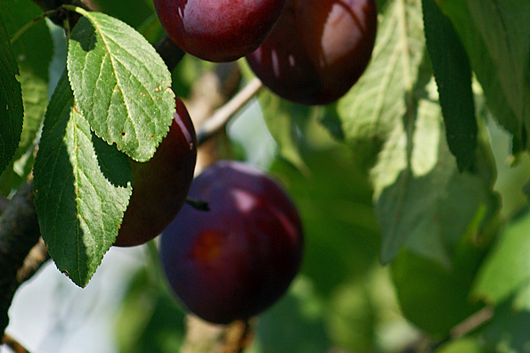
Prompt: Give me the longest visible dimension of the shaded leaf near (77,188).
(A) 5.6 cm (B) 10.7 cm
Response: A

